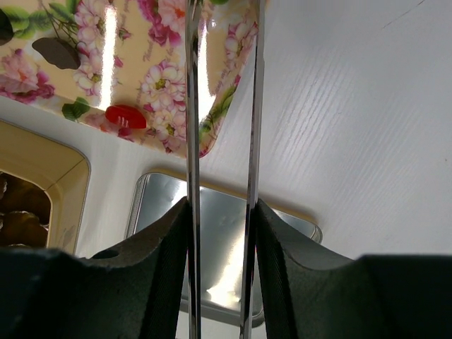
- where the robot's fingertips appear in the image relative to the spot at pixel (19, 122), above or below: Below.
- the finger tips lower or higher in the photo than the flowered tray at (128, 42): Lower.
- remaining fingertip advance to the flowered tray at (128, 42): 4.6 inches.
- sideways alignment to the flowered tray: 2.8 inches left.
